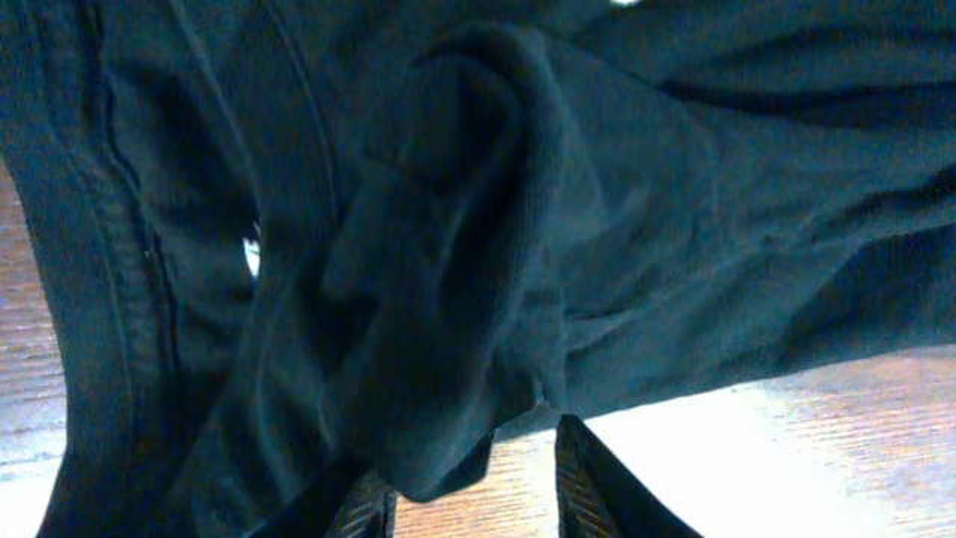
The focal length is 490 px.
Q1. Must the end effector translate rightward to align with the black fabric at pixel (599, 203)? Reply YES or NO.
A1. YES

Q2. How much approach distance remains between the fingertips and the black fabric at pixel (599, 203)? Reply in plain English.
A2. Roughly 5.0 cm.

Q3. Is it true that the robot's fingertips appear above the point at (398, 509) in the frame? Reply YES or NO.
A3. YES.

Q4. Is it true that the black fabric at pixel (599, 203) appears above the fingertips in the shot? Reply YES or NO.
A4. YES.

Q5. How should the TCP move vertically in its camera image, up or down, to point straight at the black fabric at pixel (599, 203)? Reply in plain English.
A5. Move the hand up.

